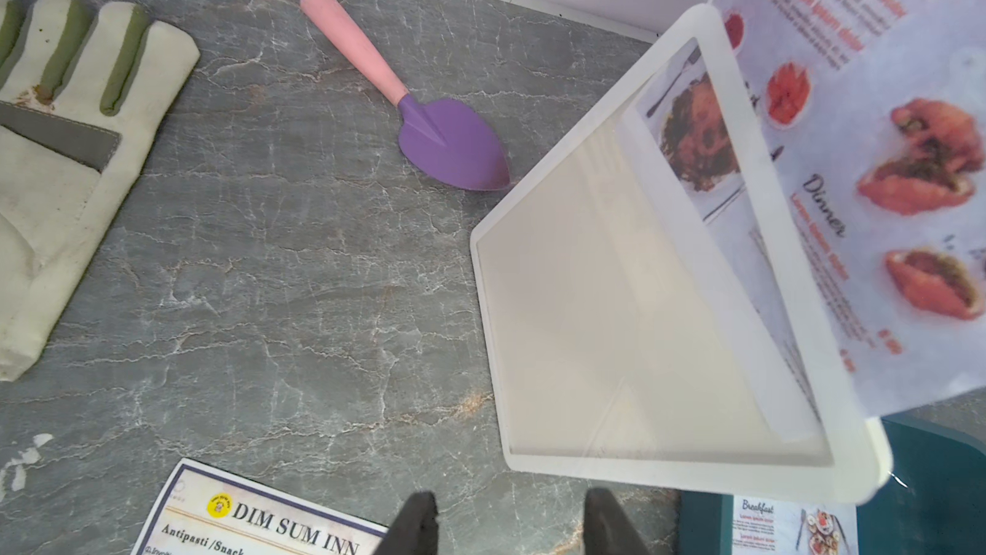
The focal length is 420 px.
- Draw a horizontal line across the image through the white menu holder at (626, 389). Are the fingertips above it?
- No.
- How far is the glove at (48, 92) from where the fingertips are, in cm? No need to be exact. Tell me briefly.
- The fingertips are 41 cm from the glove.
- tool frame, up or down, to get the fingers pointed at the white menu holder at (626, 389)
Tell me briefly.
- Shift down.
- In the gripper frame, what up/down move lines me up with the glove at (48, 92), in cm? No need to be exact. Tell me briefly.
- Move the gripper 7 cm up.
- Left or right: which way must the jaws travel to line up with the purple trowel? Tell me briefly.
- Looks like left.
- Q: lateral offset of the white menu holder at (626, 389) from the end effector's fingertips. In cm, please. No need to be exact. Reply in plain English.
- 6 cm to the right to line up with the white menu holder.
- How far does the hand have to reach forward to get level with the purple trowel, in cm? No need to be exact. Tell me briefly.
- The purple trowel: 30 cm.
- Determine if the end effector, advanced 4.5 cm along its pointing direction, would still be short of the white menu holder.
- Yes
